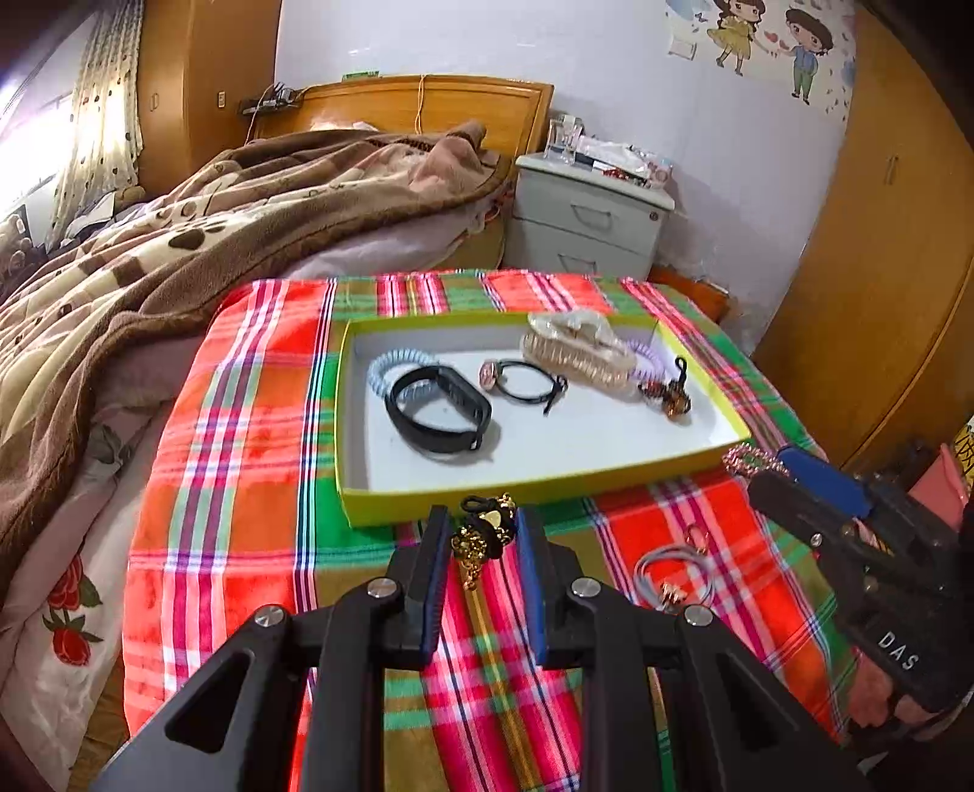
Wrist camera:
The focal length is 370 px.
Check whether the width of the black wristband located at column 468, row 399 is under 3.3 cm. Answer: Nope.
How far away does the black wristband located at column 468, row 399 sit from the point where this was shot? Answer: Around 23.3 cm.
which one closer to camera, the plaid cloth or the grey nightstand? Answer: The plaid cloth.
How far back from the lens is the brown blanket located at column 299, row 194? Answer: Around 72.4 cm.
